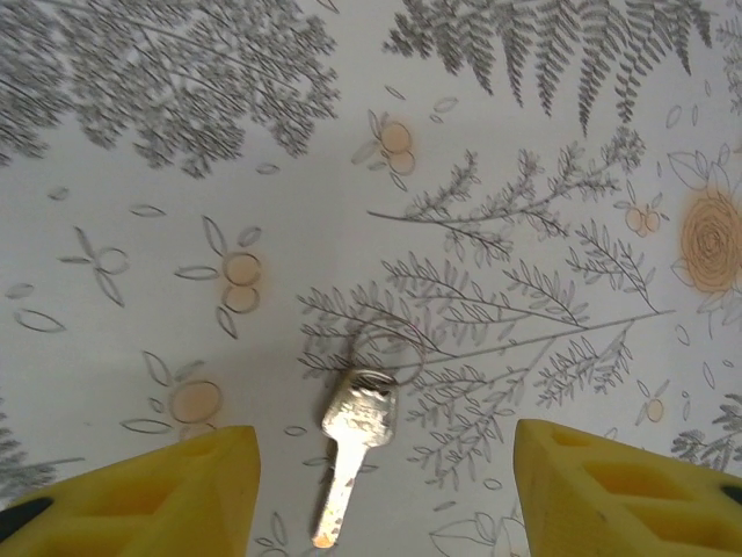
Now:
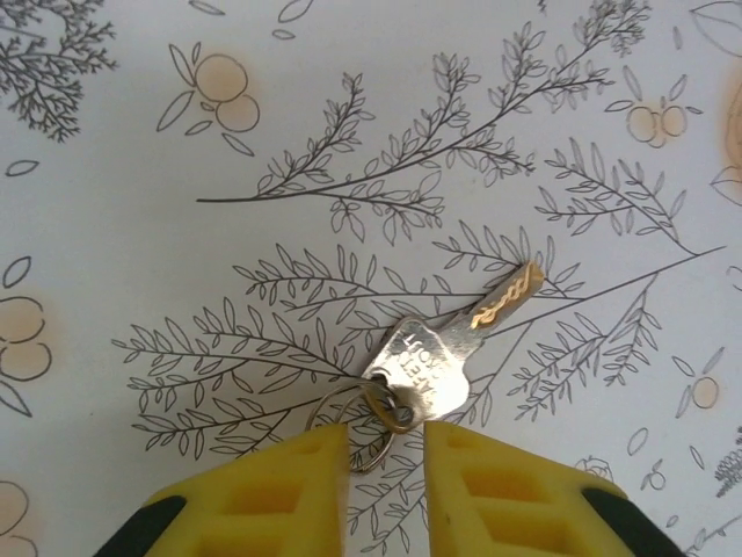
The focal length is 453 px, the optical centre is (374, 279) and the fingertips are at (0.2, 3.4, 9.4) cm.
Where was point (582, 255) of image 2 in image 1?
[590, 298]
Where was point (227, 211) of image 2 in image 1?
[385, 224]
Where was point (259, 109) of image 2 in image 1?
[414, 162]
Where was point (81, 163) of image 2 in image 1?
[304, 174]
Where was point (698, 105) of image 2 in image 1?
[667, 214]
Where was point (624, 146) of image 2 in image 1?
[622, 231]
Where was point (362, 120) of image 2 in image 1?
[473, 182]
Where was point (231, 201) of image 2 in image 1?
[388, 217]
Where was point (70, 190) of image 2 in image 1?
[293, 190]
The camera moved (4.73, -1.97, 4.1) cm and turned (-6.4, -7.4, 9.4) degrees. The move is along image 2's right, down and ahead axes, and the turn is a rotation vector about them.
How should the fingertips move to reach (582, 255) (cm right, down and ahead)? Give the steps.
Same point in image 1: (590, 298)
Lens distortion: small
Corrected for the turn = (590, 298) rotated by (6.4, 7.4, -9.4) degrees = (664, 203)
Parallax in x = 664 - 582 = 82 px
Pixels from centre = 664 - 374 = 290 px
Depth = (focal length * move right - pixels from centre * move ahead) / parallax = (453 * 4.73 - 290 * 4.1) / 82 = (2142.69 - 1189) / 82 = 953.69 / 82 = 11.6 cm
Right of the camera = (x - centre x) * depth / focal length = (582 - 374) * 11.6 / 453 = 5.3 cm
Down from the camera = (y - centre y) * depth / focal length = (255 - 279) * 11.6 / 453 = -0.6 cm
From the fingertips = (right, down, depth) - fingertips = (5.3, -0.6, 11.6) - (0.2, 3.4, 9.4) = (5.1, -4.0, 2.2) cm
Between the fingers? no
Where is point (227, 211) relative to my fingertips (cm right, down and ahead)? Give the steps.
Same point in image 1: (385, 224)
Lens distortion: small
Corrected for the turn = (385, 224) rotated by (6.4, 7.4, -9.4) degrees = (431, 165)
Parallax in x = 431 - 227 = 204 px
Pixels from centre = 431 - 374 = 57 px
Depth = (focal length * move right - pixels from centre * move ahead) / parallax = (453 * 4.73 - 57 * 4.1) / 204 = (2142.69 - 233.7) / 204 = 1908.99 / 204 = 9.4 cm
Right of the camera = (x - centre x) * depth / focal length = (227 - 374) * 9.4 / 453 = -3.1 cm
Down from the camera = (y - centre y) * depth / focal length = (211 - 279) * 9.4 / 453 = -1.4 cm
From the fingertips = (right, down, depth) - fingertips = (-3.1, -1.4, 9.4) - (0.2, 3.4, 9.4) = (-3.3, -4.8, 0.0) cm
Between the fingers? no
